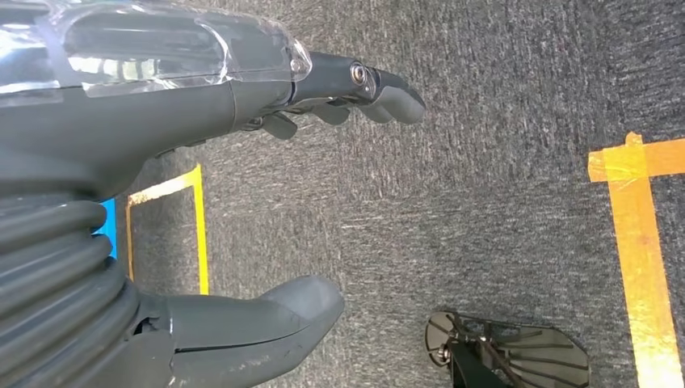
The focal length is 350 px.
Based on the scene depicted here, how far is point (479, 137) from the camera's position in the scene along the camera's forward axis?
1.339 ft

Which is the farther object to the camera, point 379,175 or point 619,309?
point 379,175

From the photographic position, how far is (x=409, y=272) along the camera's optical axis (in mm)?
447

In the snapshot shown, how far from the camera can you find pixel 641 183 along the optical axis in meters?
0.326

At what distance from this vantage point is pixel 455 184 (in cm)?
42.1

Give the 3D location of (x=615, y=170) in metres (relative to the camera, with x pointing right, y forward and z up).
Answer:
(0.266, 0.336, 0.021)

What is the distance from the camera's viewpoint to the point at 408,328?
0.443 m

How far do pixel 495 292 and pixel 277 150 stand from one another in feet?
1.258

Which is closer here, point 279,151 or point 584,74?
point 584,74

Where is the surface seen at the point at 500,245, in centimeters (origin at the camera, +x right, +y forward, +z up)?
(17.7, 39.1, -6.1)

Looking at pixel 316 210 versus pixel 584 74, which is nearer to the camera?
pixel 584 74

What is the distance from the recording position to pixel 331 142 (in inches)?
20.56

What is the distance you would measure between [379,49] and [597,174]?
0.306 meters

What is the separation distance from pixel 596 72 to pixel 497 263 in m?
0.222

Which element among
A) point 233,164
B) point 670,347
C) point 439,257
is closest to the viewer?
point 670,347

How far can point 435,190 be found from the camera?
17.05 inches

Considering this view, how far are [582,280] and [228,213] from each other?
1.773 feet

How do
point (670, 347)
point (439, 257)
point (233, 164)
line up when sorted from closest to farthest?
point (670, 347) < point (439, 257) < point (233, 164)

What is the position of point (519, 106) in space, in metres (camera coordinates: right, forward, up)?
(0.197, 0.386, 0.095)

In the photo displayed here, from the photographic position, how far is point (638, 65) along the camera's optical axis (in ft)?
1.087

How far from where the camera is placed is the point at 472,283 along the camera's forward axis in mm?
405

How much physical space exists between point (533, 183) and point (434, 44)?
0.211 metres

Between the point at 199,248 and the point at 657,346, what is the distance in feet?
2.210
